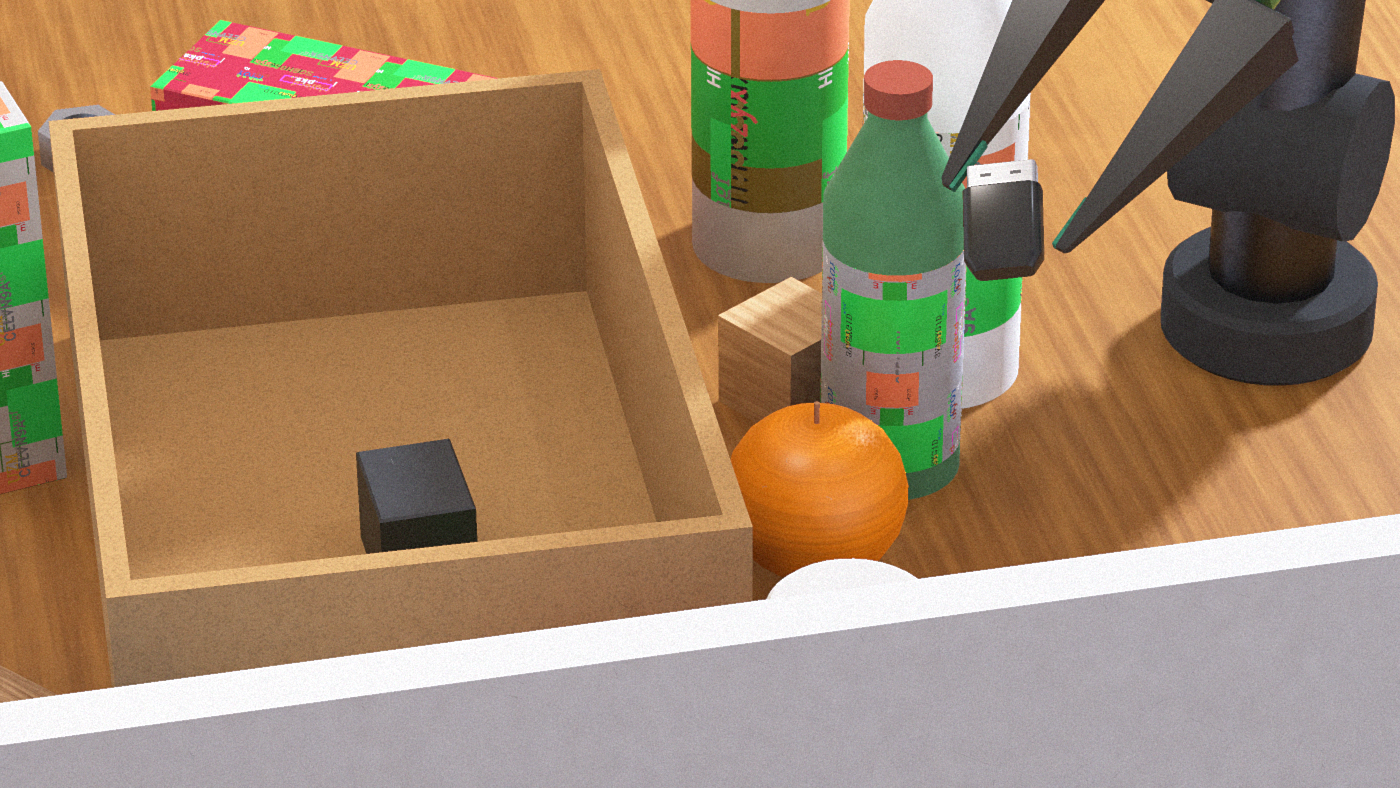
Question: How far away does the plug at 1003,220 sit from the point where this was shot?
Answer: 1.73 m

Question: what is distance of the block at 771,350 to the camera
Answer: 2.03 m

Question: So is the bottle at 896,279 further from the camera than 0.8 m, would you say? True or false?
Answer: True

